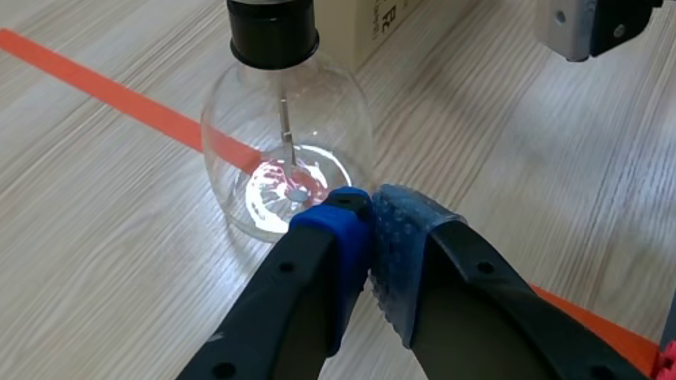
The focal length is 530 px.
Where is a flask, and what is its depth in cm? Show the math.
Position in the image: (287, 130)
Opposite edges: (205, 103), (339, 69)
Size in pixels = √((339 − 205)² + (103 − 69)²) = 138 px
Actual size ≈ 6.9 cm
Distance from the camera = focal length × actual size ÷ size in pixels = 530 × 6.9 ÷ 138 = 26.5 cm
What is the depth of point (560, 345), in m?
0.06
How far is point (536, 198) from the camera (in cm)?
32.3
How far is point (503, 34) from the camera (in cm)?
41.3
